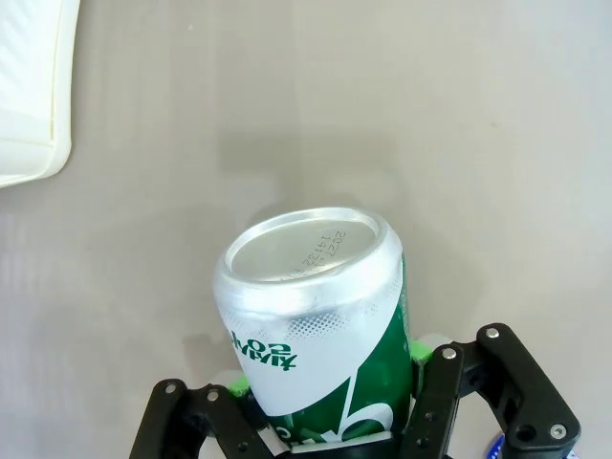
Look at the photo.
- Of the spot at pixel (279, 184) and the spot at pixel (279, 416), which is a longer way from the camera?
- The spot at pixel (279, 184).
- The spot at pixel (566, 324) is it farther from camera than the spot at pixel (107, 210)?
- Yes.
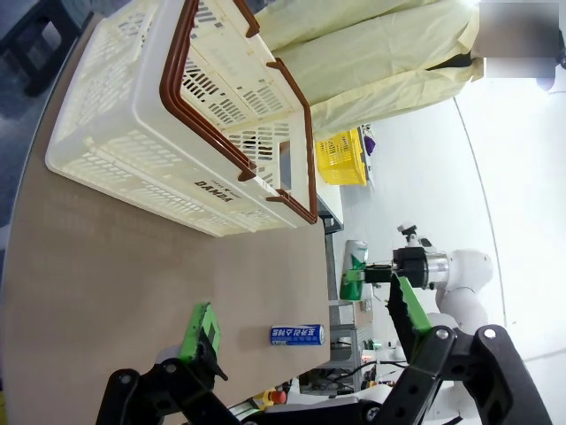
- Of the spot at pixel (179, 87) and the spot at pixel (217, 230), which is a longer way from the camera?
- The spot at pixel (217, 230).
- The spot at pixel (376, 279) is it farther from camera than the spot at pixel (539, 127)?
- No.
